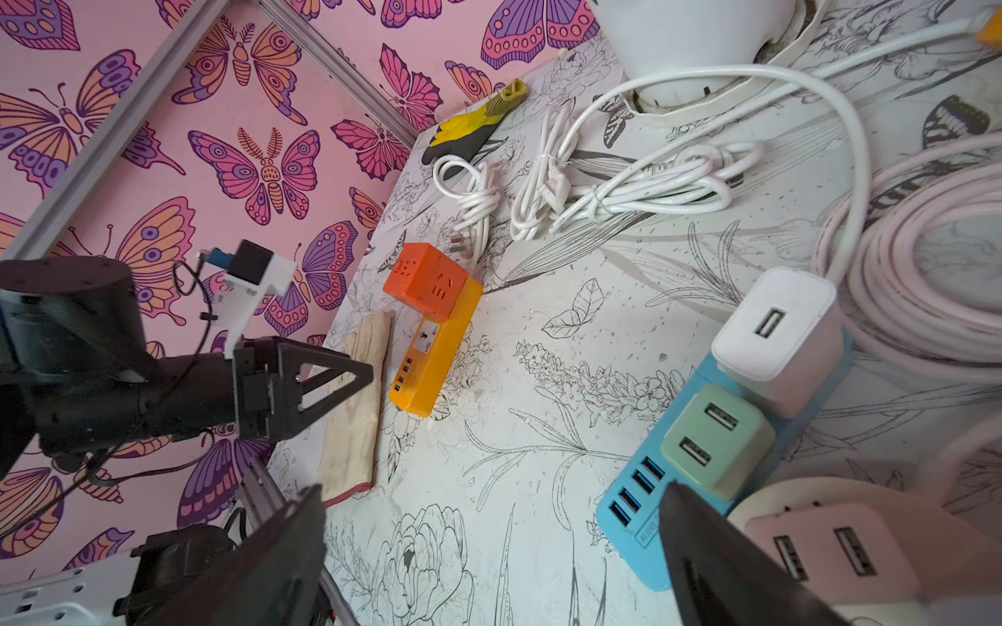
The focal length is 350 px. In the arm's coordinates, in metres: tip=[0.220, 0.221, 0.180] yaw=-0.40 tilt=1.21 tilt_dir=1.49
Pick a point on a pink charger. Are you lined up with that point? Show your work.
Pink charger: at (830, 546)
Where the gripper would land if it went straight down: (686, 549)
Error right in the image ≈ 0.066 m
Error up in the image ≈ -0.005 m
Image right, in the arm's axes = (cos(yaw), sin(yaw)) = (cos(-0.40), sin(-0.40)) = (0.921, -0.389)
Image up, in the arm's axes = (-sin(yaw), cos(yaw)) = (0.389, 0.921)
Move = error right × image right + error up × image up = 0.066 × (0.921, -0.389) + (-0.005) × (0.389, 0.921) = (0.059, -0.030) m
New position = tip + move = (0.220, 0.221) + (0.059, -0.030) = (0.279, 0.191) m
Length of the move = √(0.059² + (-0.030)²) = 0.066 m
Lined up (within 0.02 m)? 0.066 ≥ 0.02, so no
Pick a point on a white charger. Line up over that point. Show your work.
White charger: at (775, 325)
Where the gripper would land if it went straight down: (686, 549)
Error right in the image ≈ 0.079 m
Error up in the image ≈ 0.064 m
Image right, in the arm's axes = (cos(yaw), sin(yaw)) = (cos(-0.40), sin(-0.40)) = (0.921, -0.389)
Image up, in the arm's axes = (-sin(yaw), cos(yaw)) = (0.389, 0.921)
Move = error right × image right + error up × image up = 0.079 × (0.921, -0.389) + 0.064 × (0.389, 0.921) = (0.098, 0.028) m
New position = tip + move = (0.220, 0.221) + (0.098, 0.028) = (0.318, 0.249) m
Length of the move = √(0.098² + 0.028²) = 0.102 m
Lined up already (within 0.02 m)? 0.102 ≥ 0.02, so no
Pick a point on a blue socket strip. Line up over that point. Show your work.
Blue socket strip: at (636, 521)
Where the gripper would land if it went straight down: (686, 549)
Error right in the image ≈ -0.015 m
Error up in the image ≈ 0.011 m
Image right, in the arm's axes = (cos(yaw), sin(yaw)) = (cos(-0.40), sin(-0.40)) = (0.921, -0.389)
Image up, in the arm's axes = (-sin(yaw), cos(yaw)) = (0.389, 0.921)
Move = error right × image right + error up × image up = -0.015 × (0.921, -0.389) + 0.011 × (0.389, 0.921) = (-0.010, 0.016) m
New position = tip + move = (0.220, 0.221) + (-0.010, 0.016) = (0.210, 0.237) m
Length of the move = √((-0.010)² + 0.016²) = 0.019 m
Lined up already (within 0.02 m)? 0.019 < 0.02, so yes
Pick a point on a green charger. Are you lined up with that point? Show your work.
Green charger: at (715, 438)
Where the gripper would land if it went straight down: (686, 549)
Error right in the image ≈ 0.044 m
Error up in the image ≈ 0.032 m
Image right, in the arm's axes = (cos(yaw), sin(yaw)) = (cos(-0.40), sin(-0.40)) = (0.921, -0.389)
Image up, in the arm's axes = (-sin(yaw), cos(yaw)) = (0.389, 0.921)
Move = error right × image right + error up × image up = 0.044 × (0.921, -0.389) + 0.032 × (0.389, 0.921) = (0.053, 0.012) m
New position = tip + move = (0.220, 0.221) + (0.053, 0.012) = (0.273, 0.233) m
Length of the move = √(0.053² + 0.012²) = 0.054 m
Lined up (within 0.02 m)? 0.054 ≥ 0.02, so no
